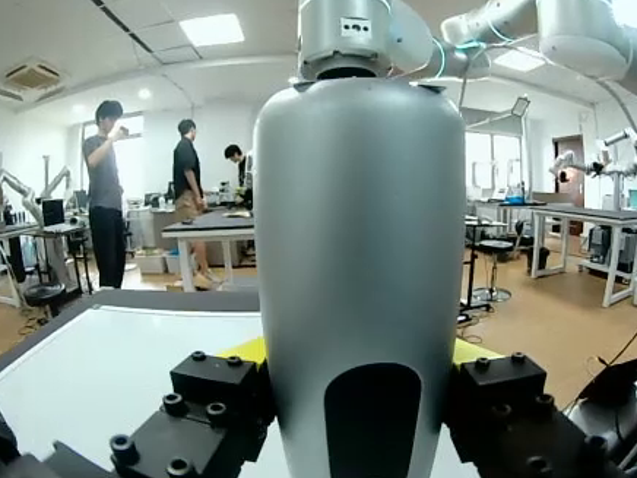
Operator: Depth of the probe at (x=360, y=367) from the viewer in millimeters? Reply in plain English.
Robot: The depth is 69 mm.
Operator: Tell me the distance between the probe at (x=360, y=367) and the surface at (x=588, y=190). Answer in millimeters. Reply in plain English.
Robot: Roughly 6335 mm.
Operator: the depth at the surface at (x=485, y=86) in millimeters? Reply in plain English.
Robot: About 3895 mm.
Operator: What's the distance to the surface at (x=285, y=59) from the camera position in millimeters? Reply in plain English.
Robot: 3281 mm from the camera.
Operator: What's the depth to the surface at (x=588, y=190) in millimeters? Reply in plain English.
Robot: Depth: 4012 mm.
Operator: How much distance separates the camera from the surface at (x=390, y=18) in millimeters? Reply in plain English.
Robot: Roughly 260 mm.
Operator: How far is the surface at (x=390, y=18) from the surface at (x=485, y=86) in millimeters? Reply in plain English.
Robot: Around 4908 mm.
